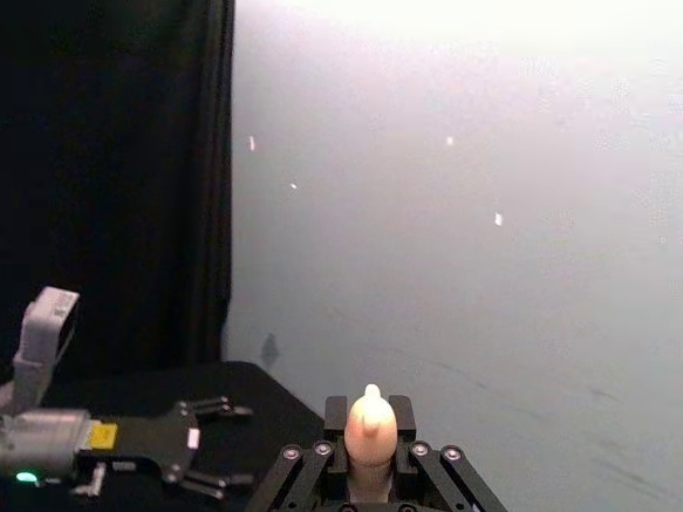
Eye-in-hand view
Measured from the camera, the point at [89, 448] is 389 mm away.
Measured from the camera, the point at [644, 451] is 370 mm away.
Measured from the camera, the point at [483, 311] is 500 mm away.
